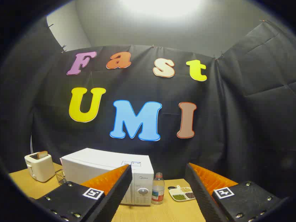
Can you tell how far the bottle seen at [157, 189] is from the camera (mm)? ~379 millimetres
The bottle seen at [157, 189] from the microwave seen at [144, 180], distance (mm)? ~100 millimetres
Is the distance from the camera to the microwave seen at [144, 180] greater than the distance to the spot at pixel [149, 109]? No
